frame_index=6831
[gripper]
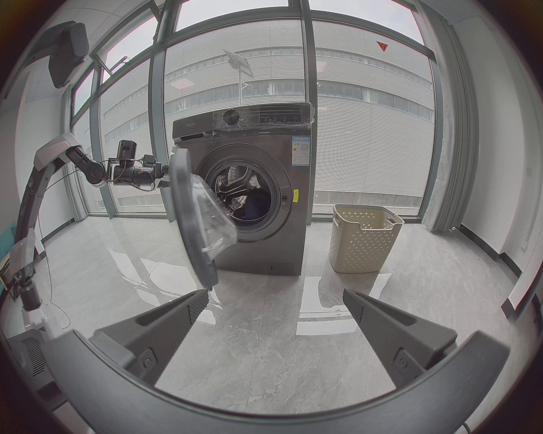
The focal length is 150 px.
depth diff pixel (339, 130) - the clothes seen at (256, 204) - 382 mm.
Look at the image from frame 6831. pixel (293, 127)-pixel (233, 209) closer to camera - Pixel (293, 127).
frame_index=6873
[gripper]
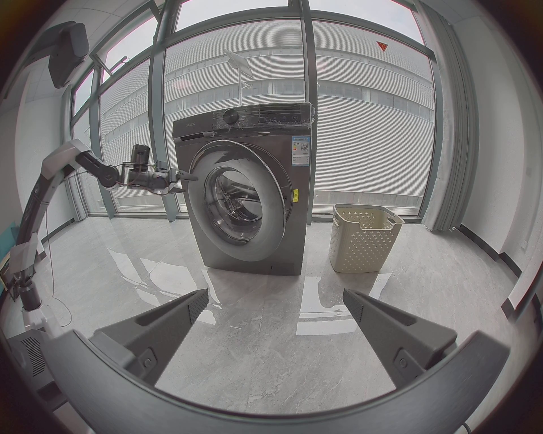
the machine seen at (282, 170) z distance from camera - 551 mm.
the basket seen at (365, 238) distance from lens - 667 mm.
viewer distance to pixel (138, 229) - 1306 mm.
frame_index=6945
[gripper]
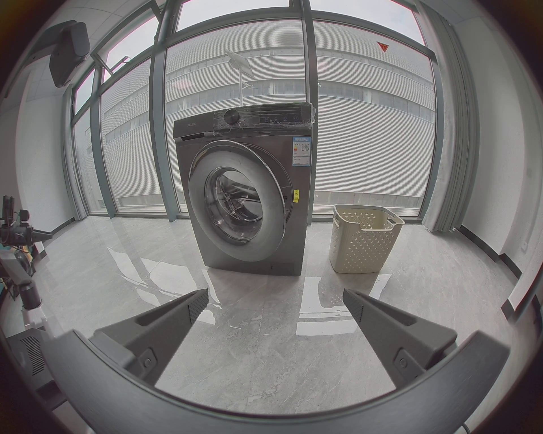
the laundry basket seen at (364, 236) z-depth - 662 mm.
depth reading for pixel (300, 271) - 763 mm.
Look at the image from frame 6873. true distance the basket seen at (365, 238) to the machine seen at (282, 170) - 533 mm.
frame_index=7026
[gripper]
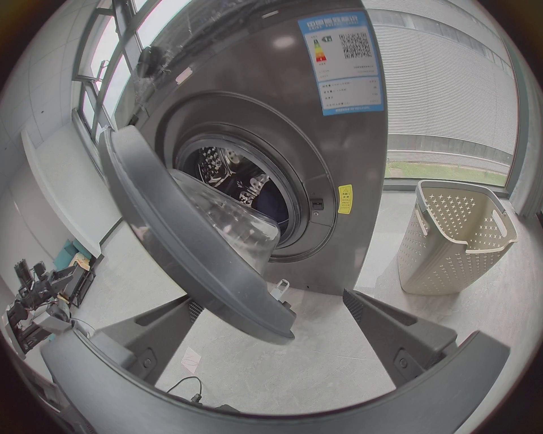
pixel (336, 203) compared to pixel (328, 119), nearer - Pixel (328, 119).
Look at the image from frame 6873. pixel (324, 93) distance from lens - 920 mm.
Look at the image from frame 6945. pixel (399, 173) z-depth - 1164 mm.
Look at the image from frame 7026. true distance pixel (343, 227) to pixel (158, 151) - 435 mm.
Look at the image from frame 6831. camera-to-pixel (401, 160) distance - 1105 mm.
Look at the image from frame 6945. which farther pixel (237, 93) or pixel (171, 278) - Pixel (237, 93).
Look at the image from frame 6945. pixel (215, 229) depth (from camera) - 705 mm.
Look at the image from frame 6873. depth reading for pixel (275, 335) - 498 mm.
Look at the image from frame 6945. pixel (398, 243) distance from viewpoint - 1008 mm.
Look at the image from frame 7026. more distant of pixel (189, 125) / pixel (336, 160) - Pixel (189, 125).
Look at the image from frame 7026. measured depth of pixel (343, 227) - 244 mm.
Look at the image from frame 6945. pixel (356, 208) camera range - 850 mm.
